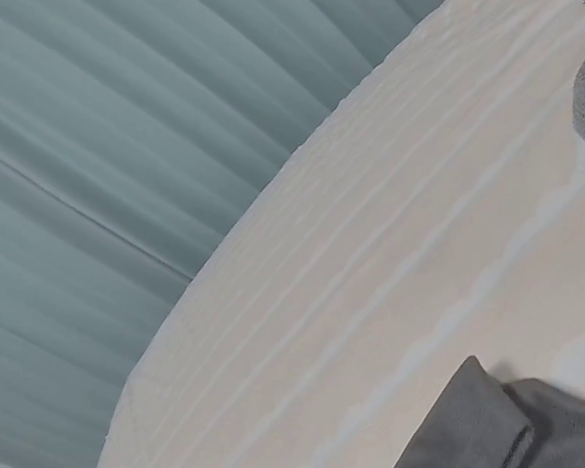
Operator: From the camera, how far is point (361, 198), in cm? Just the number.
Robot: 42.0
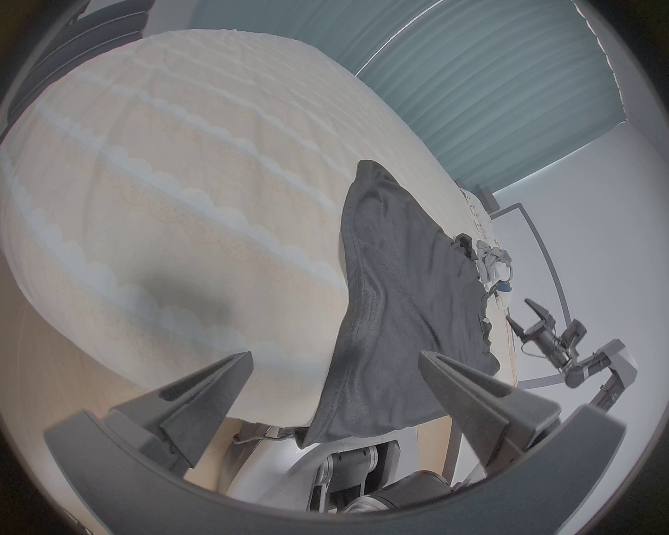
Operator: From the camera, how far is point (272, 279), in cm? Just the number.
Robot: 12.6
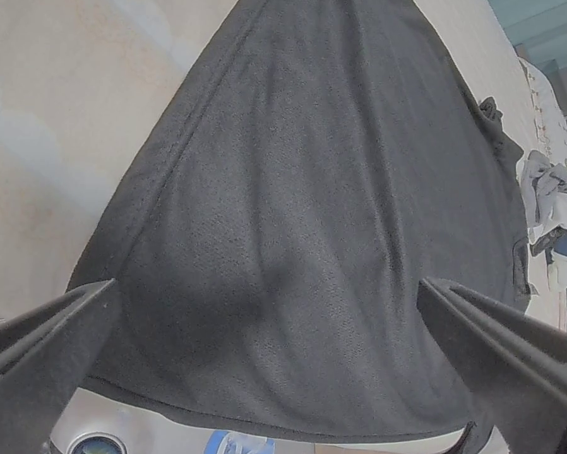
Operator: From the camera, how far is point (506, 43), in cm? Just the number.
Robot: 99.1
